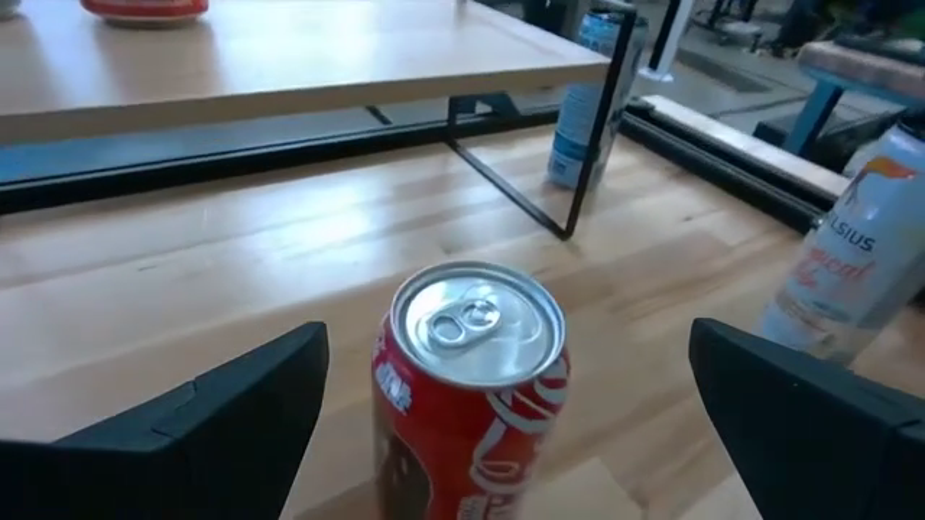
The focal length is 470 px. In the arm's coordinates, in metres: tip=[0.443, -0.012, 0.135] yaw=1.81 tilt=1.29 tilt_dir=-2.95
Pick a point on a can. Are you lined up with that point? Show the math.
Can: pixel (470, 360)
Spot straight below the gripper: (485, 428)
Offset right in the picture ≈ -0.006 m
Offset up in the picture ≈ 0.015 m
Picture right, in the arm's axes = (cos(yaw), sin(yaw)) = (cos(1.81), sin(1.81)) = (-0.237, 0.972)
Picture up, in the arm's axes = (-sin(yaw), cos(yaw)) = (-0.972, -0.237)
Move = offset right × picture right + offset up × picture up = -0.006 × (-0.237, 0.972) + 0.015 × (-0.972, -0.237) = (-0.013, -0.009) m
New position = tip + move = (0.443, -0.012) + (-0.013, -0.009) = (0.430, -0.021) m
Distance to move = √((-0.013)² + (-0.009)²) = 0.016 m
Lined up (within 0.02 m)? 0.016 < 0.02, so yes
